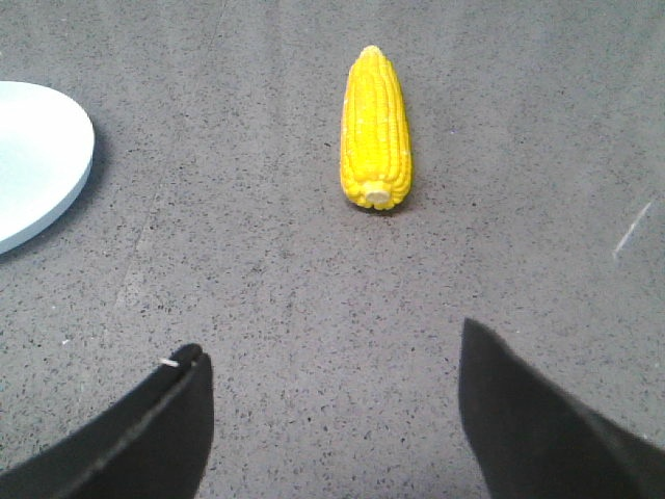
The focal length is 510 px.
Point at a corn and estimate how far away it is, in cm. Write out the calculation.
Pixel: (377, 129)
Opposite edges: (341, 128), (408, 128)
Span in the image = 408 - 341 = 67 px
Real span ≈ 5.0 cm
Depth = focal length × real span / span in the image = 510 × 5.0 / 67 = 38.1 cm
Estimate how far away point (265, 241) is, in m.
0.355
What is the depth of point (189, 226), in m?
0.361
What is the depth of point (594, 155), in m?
0.421
